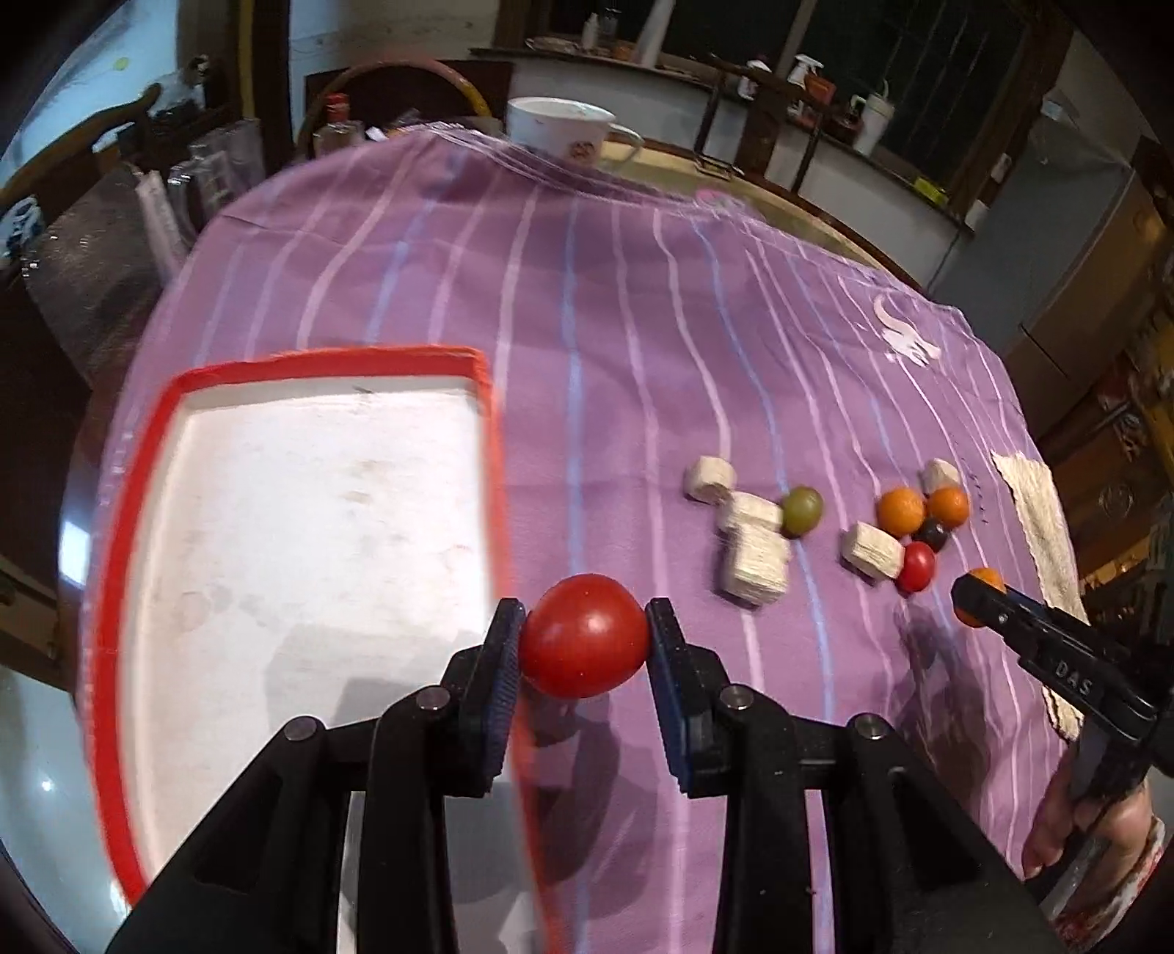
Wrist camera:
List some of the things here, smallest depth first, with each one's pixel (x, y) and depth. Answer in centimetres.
beige wooden block: [757, 557], 19.0 cm
beige wooden block: [739, 508], 21.2 cm
beige wooden block: [868, 548], 21.7 cm
small red tomato: [918, 570], 21.8 cm
beige wooden block: [710, 480], 21.9 cm
green fruit: [803, 506], 22.4 cm
black ball: [932, 532], 24.1 cm
beige wooden block: [937, 474], 27.2 cm
white mug: [575, 131], 31.2 cm

